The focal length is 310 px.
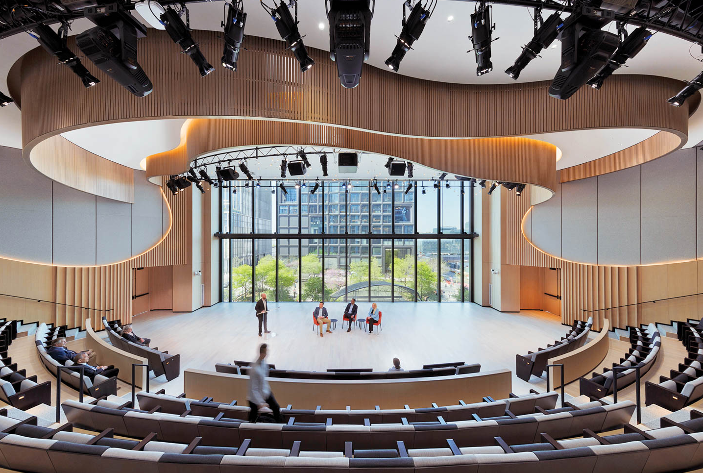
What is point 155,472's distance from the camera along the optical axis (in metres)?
2.45

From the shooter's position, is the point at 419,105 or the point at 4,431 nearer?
the point at 4,431

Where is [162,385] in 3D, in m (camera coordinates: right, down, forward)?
(-3.63, 2.86, 6.00)

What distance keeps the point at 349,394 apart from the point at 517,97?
5374 mm

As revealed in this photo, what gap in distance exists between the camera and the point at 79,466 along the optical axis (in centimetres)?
247

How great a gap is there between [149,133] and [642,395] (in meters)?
11.1

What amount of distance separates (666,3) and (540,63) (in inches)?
67.5

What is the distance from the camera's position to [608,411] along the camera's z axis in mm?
3559

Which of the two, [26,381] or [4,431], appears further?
[26,381]

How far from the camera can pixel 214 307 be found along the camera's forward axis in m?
13.0

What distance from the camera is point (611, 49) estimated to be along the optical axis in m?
2.93

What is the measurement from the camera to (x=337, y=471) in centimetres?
242

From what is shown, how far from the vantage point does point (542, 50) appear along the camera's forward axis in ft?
13.8

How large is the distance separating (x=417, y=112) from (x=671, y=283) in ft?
31.4

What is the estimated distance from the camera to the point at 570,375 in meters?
6.35

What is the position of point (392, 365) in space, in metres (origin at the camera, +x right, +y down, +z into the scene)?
(0.91, 2.90, 7.06)

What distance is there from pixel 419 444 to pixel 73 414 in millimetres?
3863

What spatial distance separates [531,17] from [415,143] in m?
3.00

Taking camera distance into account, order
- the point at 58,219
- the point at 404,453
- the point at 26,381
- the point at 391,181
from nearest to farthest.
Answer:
the point at 404,453
the point at 26,381
the point at 58,219
the point at 391,181

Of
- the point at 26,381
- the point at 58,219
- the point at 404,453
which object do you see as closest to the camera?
the point at 404,453

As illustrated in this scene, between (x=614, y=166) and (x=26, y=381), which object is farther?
(x=614, y=166)

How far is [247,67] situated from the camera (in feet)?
13.4

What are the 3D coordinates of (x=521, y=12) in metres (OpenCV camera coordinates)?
(1.91, -2.53, 3.49)
